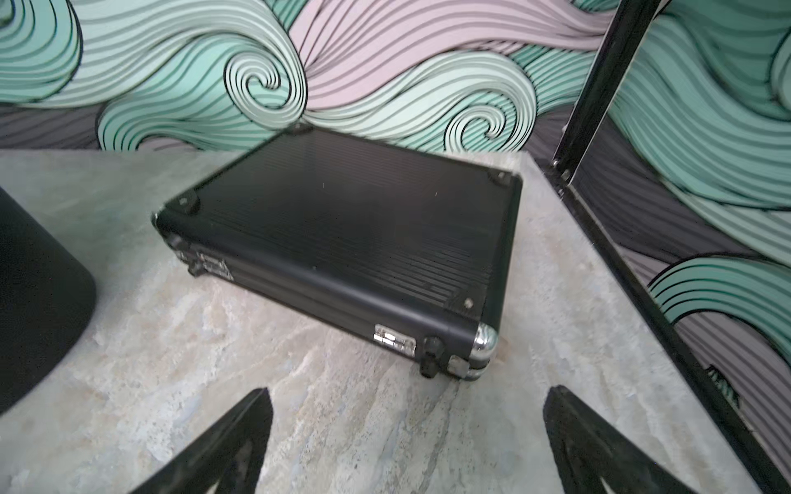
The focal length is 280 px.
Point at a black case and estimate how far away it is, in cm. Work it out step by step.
Location: (342, 230)
Endpoints: (164, 203), (506, 283)
Size in pixels = √((506 − 164)² + (283 − 203)²) = 351 px
True size ≈ 29.3 cm
Depth = focal length × true size ÷ size in pixels = 280 × 29.3 ÷ 351 = 23.4 cm
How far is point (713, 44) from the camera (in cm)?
25.7
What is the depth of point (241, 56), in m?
0.38
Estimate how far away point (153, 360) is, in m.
0.21
